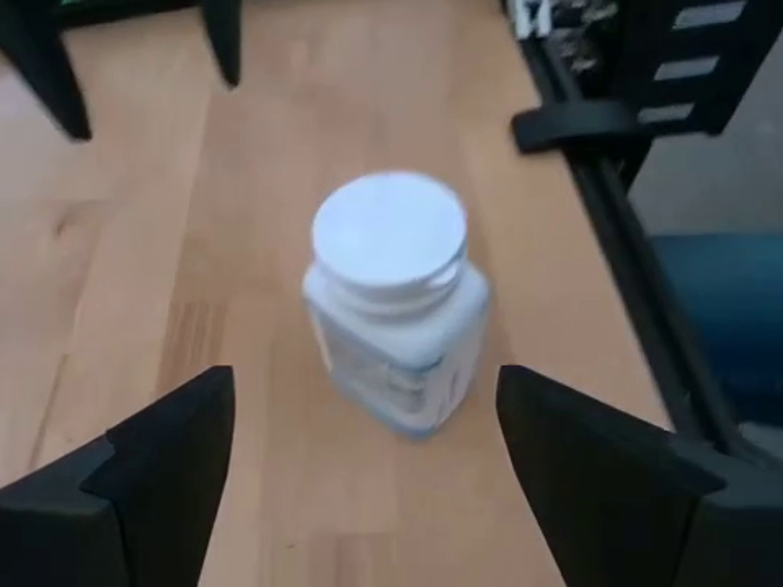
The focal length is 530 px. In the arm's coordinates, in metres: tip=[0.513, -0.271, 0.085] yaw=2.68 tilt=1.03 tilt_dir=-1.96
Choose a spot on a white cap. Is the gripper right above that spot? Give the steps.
White cap: pixel (389, 229)
Spot straight below the gripper: (377, 511)
Gap right in the picture ≈ 0.008 m
Gap up in the picture ≈ 0.042 m
Picture right, in the arm's axes = (cos(yaw), sin(yaw)) = (cos(2.68), sin(2.68)) = (-0.895, 0.445)
Picture up, in the arm's axes = (-sin(yaw), cos(yaw)) = (-0.445, -0.895)
Move = gap right × picture right + gap up × picture up = 0.008 × (-0.895, 0.445) + 0.042 × (-0.445, -0.895) = (-0.026, -0.034) m
Target = tip + move = (0.513, -0.271) + (-0.026, -0.034) = (0.487, -0.305) m
Length of the move = √((-0.026)² + (-0.034)²) = 0.043 m
Lined up (within 0.02 m)? 0.043 ≥ 0.02, so no
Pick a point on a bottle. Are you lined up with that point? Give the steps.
Bottle: pixel (397, 287)
Spot straight below the gripper: (377, 511)
Gap right in the picture ≈ 0.009 m
Gap up in the picture ≈ 0.025 m
Picture right, in the arm's axes = (cos(yaw), sin(yaw)) = (cos(2.68), sin(2.68)) = (-0.895, 0.445)
Picture up, in the arm's axes = (-sin(yaw), cos(yaw)) = (-0.445, -0.895)
Move = gap right × picture right + gap up × picture up = 0.009 × (-0.895, 0.445) + 0.025 × (-0.445, -0.895) = (-0.019, -0.018) m
Target = tip + move = (0.513, -0.271) + (-0.019, -0.018) = (0.494, -0.289) m
Length of the move = √((-0.019)² + (-0.018)²) = 0.026 m
Lined up (within 0.02 m)? 0.026 ≥ 0.02, so no
